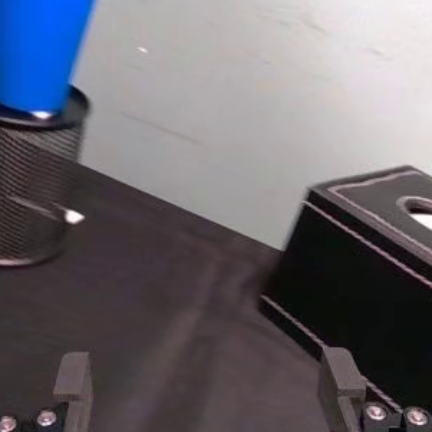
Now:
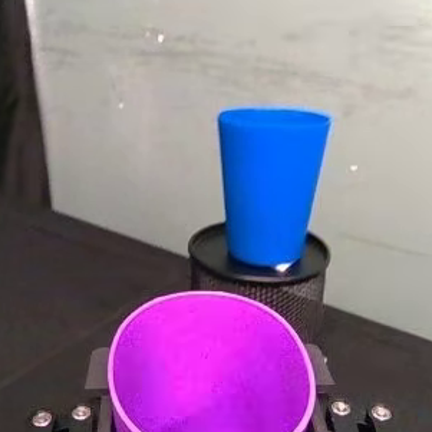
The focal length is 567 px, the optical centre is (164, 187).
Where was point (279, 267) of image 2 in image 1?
[38, 114]
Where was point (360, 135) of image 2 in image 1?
[152, 18]
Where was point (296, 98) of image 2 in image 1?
out of view
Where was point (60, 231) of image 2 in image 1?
out of view
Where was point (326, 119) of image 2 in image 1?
out of view
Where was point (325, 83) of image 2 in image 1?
out of view
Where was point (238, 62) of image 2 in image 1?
out of view
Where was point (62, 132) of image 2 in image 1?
out of view
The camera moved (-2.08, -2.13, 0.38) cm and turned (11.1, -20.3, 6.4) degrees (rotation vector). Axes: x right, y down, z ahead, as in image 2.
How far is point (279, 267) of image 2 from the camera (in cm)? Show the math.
Match in image 1: (38, 114)
Lens distortion: small
With the camera's turn undone = (38, 114) rotated by (-11.1, 20.3, -6.4) degrees = (241, 228)
Shift in y = 228 − 267 = -39 px
Pixels from centre = 228 − 187 = 41 px
Depth = (focal length × move down − pixels from centre × move ahead) ÷ shift = (567 × (-2.13) − 41 × 0.38) ÷ (-39) = (-1207.71 − 15.58) ÷ (-39) = -1223.29 ÷ (-39) = 31.4 cm
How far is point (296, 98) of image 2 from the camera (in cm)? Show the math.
Match in image 1: out of view, so can't triangulate
Depth by eye ≈ 73.1 cm
